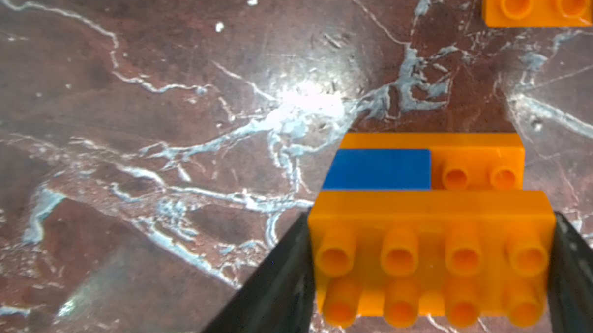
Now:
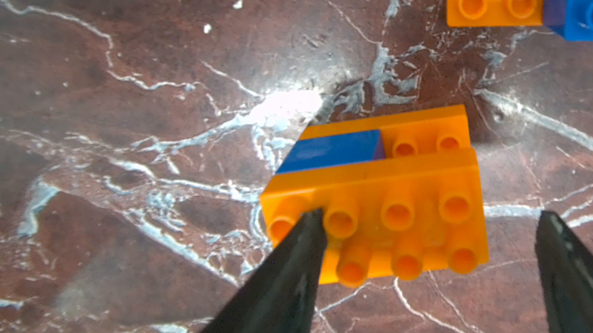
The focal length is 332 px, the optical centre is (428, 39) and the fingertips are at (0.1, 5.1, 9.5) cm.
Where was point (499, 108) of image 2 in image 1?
[538, 116]
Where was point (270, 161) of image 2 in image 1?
[287, 170]
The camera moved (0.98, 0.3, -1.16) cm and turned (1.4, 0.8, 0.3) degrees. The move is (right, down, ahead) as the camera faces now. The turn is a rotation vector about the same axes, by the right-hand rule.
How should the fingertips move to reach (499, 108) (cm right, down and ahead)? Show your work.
Match in image 1: (538, 116)
Lens distortion: small
Without the rotation = (538, 116) rotated by (-1.4, -0.8, -0.3) degrees = (534, 124)
Shift in x = 534 - 499 = 35 px
Pixels from centre = 534 - 428 = 106 px
Depth = (focal length × move right - pixels from centre × move ahead) / shift = (332 × 0.98 - 106 × (-1.16)) / 35 = (325.36 - (-122.96)) / 35 = 448.32 / 35 = 12.8 cm
Right of the camera ≈ 2.8 cm
Down from the camera ≈ 2.5 cm
Offset = (right, down, depth) - fingertips = (2.8, 2.5, 12.8) - (0.1, 5.1, 9.5) = (2.7, -2.6, 3.3) cm
Would closing now pinch that exact spot? no
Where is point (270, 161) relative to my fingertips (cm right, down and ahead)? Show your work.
Match in image 1: (287, 170)
Lens distortion: small
Without the rotation = (287, 170) rotated by (-1.4, -0.8, -0.3) degrees = (281, 181)
Shift in y = 181 - 161 = 20 px
Pixels from centre = 181 - 39 = 142 px
Depth = (focal length × move down - pixels from centre × move ahead) / shift = (332 × 0.3 - 142 × (-1.16)) / 20 = (99.6 - (-164.72)) / 20 = 264.32 / 20 = 13.2 cm
Right of the camera ≈ -6.3 cm
Down from the camera ≈ 4.5 cm
Offset = (right, down, depth) - fingertips = (-6.3, 4.5, 13.2) - (0.1, 5.1, 9.5) = (-6.4, -0.6, 3.7) cm
Would closing now pinch that exact spot? no
